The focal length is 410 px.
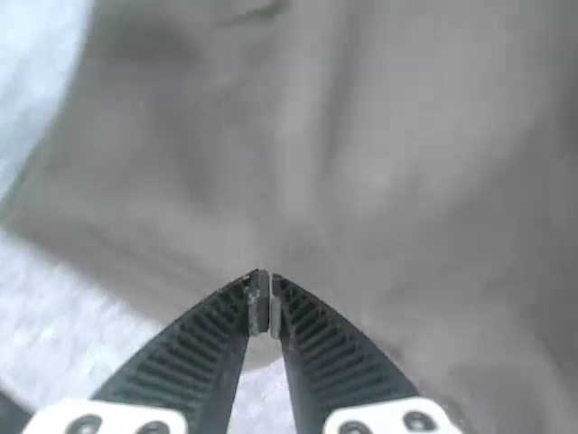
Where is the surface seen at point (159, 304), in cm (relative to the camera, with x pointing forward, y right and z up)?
(16.7, -5.7, -3.5)

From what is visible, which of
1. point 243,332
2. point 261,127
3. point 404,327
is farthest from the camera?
point 404,327

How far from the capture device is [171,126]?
0.440 feet

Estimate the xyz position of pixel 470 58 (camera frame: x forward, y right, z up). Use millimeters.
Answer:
(123, 52, 48)

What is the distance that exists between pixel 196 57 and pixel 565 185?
13.1 cm

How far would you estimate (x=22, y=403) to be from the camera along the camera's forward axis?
193 mm

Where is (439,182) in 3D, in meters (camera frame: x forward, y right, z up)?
(0.142, 0.049, 0.012)

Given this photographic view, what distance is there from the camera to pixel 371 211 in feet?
0.482

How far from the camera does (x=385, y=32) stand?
12.0 centimetres

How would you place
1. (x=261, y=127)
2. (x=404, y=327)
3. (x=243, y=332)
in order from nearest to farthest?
(x=243, y=332)
(x=261, y=127)
(x=404, y=327)

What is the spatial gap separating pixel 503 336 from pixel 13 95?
7.99 inches

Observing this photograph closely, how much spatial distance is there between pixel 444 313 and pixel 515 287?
0.029 metres

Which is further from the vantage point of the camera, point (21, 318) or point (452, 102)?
point (21, 318)

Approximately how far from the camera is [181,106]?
13.1 centimetres

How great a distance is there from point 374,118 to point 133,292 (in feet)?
0.377

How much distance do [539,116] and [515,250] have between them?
0.166 ft

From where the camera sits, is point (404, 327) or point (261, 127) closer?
point (261, 127)

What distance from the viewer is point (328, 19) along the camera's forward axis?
0.390 ft

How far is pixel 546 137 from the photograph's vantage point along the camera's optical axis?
13.4cm

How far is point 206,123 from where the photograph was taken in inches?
5.26

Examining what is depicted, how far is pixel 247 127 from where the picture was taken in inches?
5.27

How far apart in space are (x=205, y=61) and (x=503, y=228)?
4.65 inches

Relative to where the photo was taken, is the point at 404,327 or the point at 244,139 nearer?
the point at 244,139
